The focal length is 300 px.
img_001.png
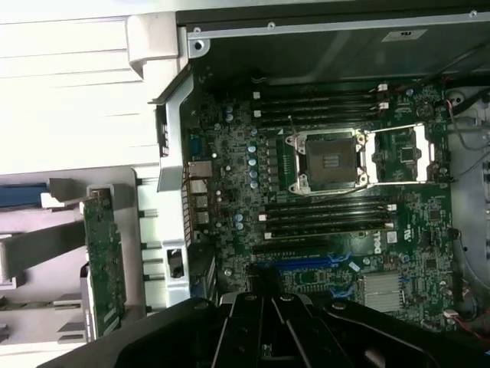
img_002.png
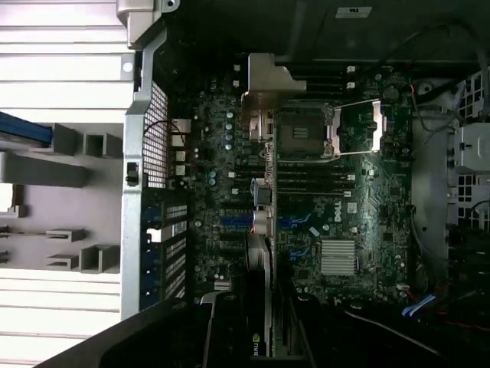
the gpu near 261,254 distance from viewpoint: 14.4cm
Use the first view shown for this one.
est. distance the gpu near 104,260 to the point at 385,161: 33.3cm
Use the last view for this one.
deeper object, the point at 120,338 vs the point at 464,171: the point at 464,171
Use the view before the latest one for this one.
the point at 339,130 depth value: 35.2cm
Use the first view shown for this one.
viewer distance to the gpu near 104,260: 31.0cm
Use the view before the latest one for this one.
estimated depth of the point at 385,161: 35.5cm
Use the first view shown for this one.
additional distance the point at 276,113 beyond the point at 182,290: 14.3cm
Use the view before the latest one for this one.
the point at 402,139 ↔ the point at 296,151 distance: 12.8cm
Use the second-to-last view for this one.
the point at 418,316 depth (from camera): 36.1cm
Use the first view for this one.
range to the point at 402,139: 35.4cm
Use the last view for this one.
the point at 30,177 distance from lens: 31.7cm
